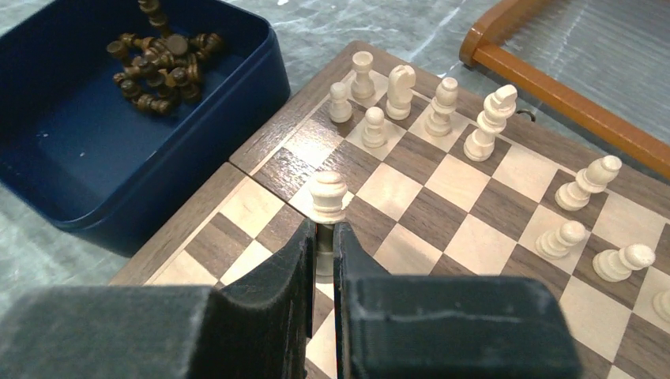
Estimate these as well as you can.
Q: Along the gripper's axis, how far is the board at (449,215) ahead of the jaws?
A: Still 1.4 in.
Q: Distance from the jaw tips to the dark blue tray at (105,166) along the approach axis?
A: 3.9 in from the fingertips.
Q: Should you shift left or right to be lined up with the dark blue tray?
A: Left, no doubt.
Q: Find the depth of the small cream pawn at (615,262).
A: Approximately 6.8 in.
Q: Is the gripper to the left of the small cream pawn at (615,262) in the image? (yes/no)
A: Yes
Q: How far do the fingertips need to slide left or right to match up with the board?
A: Roughly 2.7 in to the right for the board.
